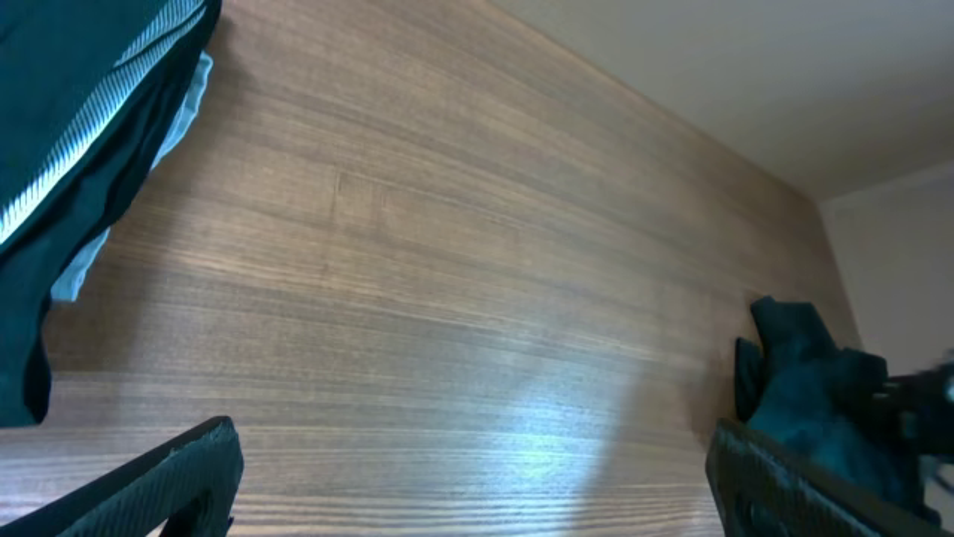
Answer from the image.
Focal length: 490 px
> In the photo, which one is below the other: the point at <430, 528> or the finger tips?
The point at <430, 528>
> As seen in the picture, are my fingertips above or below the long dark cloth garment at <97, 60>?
Below
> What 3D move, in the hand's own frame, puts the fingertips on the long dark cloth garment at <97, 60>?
0.174 m left, 0.062 m up, 0.169 m forward
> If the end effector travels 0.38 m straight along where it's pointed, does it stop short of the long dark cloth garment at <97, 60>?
Nope
